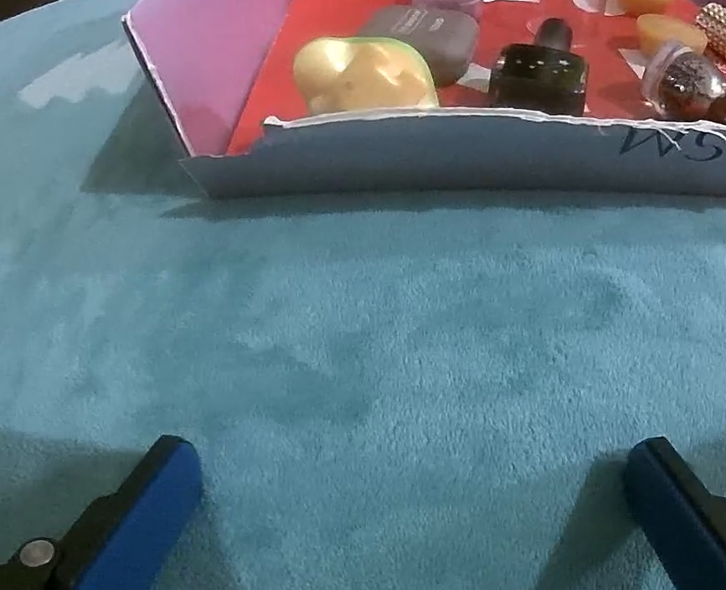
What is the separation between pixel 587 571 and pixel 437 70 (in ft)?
0.575

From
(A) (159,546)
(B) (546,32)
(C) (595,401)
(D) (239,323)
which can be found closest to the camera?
(A) (159,546)

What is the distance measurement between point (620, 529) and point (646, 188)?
109 millimetres

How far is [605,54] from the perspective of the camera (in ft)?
0.688

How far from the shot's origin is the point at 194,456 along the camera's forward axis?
0.357 feet

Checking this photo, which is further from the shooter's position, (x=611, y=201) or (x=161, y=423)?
(x=611, y=201)

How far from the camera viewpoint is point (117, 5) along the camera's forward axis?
315 mm

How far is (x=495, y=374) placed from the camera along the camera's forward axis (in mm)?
121

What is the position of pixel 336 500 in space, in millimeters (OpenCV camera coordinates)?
(-6, 45, 107)

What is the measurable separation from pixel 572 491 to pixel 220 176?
129 mm

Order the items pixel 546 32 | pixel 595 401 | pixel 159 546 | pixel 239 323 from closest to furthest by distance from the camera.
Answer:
1. pixel 159 546
2. pixel 595 401
3. pixel 239 323
4. pixel 546 32

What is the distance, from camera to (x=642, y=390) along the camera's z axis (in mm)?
114

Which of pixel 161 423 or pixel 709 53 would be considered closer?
pixel 161 423

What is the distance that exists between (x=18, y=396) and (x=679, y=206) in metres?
0.218

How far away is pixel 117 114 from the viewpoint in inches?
8.27

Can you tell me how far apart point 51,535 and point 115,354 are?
0.054 m

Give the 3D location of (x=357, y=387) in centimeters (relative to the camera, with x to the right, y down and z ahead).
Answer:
(-0.2, 2.2, 12.3)

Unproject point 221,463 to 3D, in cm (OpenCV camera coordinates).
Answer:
(-3.4, 3.9, 11.4)

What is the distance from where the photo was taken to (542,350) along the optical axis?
124 millimetres

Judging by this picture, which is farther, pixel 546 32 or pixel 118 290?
pixel 546 32

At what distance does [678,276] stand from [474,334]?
0.067 m

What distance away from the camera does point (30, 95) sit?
24.3 cm

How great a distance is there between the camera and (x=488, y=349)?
0.126m
